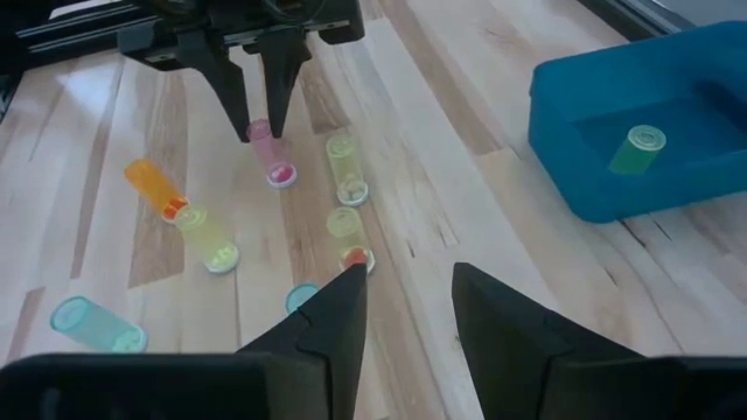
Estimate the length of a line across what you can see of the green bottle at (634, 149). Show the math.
Actual span ≈ 2.2 cm
Edge pixels: (623, 142), (652, 160)
Span in pixels = √((652 - 623)² + (160 - 142)²) = 34 px
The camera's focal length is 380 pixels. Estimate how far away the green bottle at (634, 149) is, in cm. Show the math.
Distance = focal length × actual span / span in pixels = 380 × 2.2 / 34 = 24.6 cm
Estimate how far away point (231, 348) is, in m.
0.27
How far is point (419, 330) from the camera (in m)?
0.26
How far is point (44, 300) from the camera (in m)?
0.31
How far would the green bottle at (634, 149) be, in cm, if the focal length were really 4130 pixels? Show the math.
Distance = focal length × actual span / span in pixels = 4130 × 2.2 / 34 = 267.2 cm
